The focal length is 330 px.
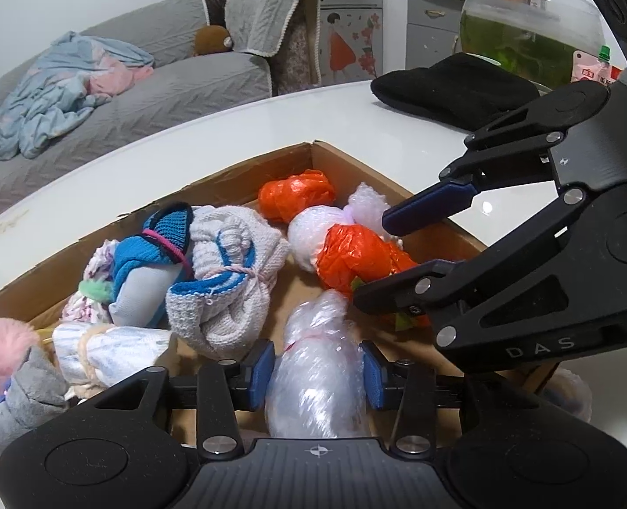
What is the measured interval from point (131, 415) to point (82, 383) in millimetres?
120

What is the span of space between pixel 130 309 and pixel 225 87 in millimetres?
1067

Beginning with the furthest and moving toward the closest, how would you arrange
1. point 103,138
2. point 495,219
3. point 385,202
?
point 103,138, point 495,219, point 385,202

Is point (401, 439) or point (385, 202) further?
point (385, 202)

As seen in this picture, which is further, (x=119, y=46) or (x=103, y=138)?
(x=119, y=46)

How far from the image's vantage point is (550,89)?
1.227 ft

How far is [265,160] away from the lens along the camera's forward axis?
0.826 feet

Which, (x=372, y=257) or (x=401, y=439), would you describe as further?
(x=372, y=257)

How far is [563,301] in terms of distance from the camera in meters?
0.07

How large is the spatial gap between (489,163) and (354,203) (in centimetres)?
8.7

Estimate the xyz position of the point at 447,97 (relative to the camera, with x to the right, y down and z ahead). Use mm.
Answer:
(172, -206, 366)

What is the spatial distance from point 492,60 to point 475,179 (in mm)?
449

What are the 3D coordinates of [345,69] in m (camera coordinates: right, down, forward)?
(0.153, -0.919, 1.433)

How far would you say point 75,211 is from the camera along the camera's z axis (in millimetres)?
307

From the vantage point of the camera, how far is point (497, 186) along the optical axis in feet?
0.47

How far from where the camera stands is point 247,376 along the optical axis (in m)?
0.11

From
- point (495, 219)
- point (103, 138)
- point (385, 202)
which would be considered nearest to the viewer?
point (385, 202)

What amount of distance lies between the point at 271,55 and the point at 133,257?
1085 mm

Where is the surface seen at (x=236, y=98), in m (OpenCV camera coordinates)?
(-0.276, -0.561, 1.056)

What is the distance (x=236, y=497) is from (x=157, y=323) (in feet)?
0.51

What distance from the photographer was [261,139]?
37.5cm

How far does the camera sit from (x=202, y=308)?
0.15 metres

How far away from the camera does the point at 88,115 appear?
892 mm
